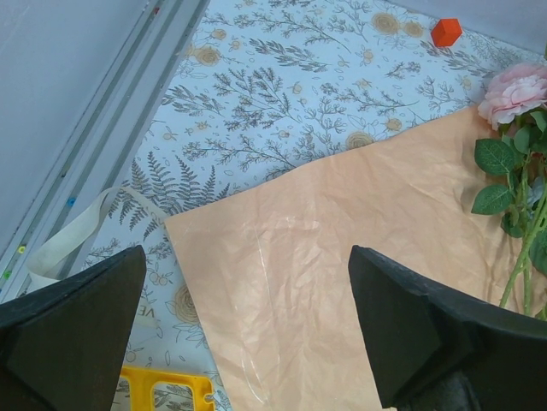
Comparing how far the surface at (520, 205) and the surface at (218, 313) are from the camera, the farther is the surface at (520, 205).
Taking depth into account, the surface at (273, 95) and the surface at (520, 205) are 12.1 inches apart.
Relative to the camera, the surface at (492, 172) sits at a depth of 16.8 inches.
From the viewpoint of this photo, the surface at (385, 108) is 18.7 inches away.
Measured in 3D, the distance from the surface at (385, 108) to the surface at (492, 172) is 5.6 inches.
